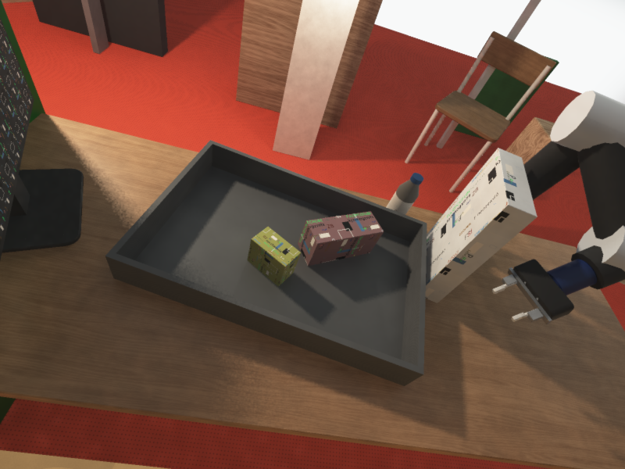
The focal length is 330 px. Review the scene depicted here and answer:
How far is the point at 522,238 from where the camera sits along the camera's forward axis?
1046 millimetres

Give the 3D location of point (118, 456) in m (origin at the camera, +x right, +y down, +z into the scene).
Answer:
(-0.583, 0.668, 0.981)

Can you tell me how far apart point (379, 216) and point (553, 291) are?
0.405 meters

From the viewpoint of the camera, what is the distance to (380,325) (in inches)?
27.87

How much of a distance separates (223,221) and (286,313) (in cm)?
27.0

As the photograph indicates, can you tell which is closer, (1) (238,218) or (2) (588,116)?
(2) (588,116)

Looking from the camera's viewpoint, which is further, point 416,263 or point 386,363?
point 416,263

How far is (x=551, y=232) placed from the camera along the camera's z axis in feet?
7.654

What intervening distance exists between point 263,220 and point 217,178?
0.177 m

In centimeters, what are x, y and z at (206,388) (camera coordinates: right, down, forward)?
(-17.8, 25.9, 54.9)

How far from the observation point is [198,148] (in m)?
1.932

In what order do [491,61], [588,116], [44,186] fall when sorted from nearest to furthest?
[588,116], [44,186], [491,61]

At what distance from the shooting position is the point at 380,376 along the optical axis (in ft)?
2.085

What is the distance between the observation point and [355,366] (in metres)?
0.631

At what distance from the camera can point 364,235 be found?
2.444 feet

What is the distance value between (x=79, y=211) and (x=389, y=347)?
27.91 inches

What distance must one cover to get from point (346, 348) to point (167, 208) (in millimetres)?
477

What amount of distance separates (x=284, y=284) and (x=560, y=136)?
1.968ft

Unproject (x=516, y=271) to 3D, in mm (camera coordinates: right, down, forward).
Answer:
(391, 71, 626)

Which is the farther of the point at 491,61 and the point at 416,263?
the point at 491,61

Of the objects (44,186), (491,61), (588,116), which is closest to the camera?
(588,116)

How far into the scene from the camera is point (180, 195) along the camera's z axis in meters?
0.753

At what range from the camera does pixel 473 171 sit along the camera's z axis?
8.497 ft
